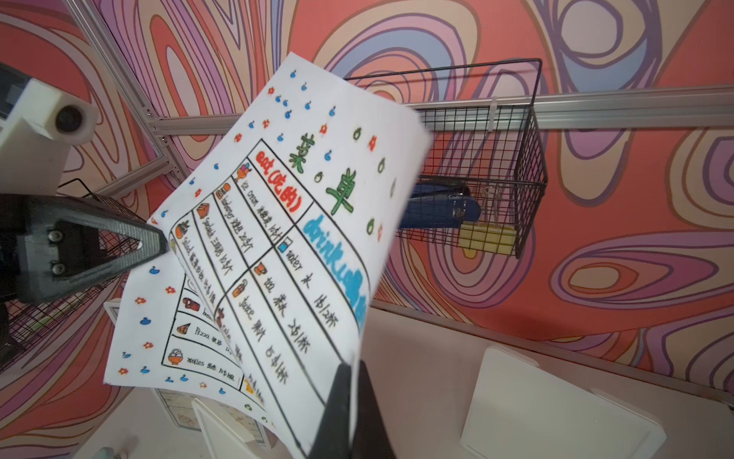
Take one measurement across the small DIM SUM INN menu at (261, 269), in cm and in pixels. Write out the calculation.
True span ≈ 26.5 cm
Opposite edges: (211, 397), (338, 77)
Span in the image = √((338 − 211)² + (397 − 77)²) = 344 px
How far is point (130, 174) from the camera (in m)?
0.616
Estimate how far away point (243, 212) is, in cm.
17.3
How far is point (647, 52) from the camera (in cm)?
27.9
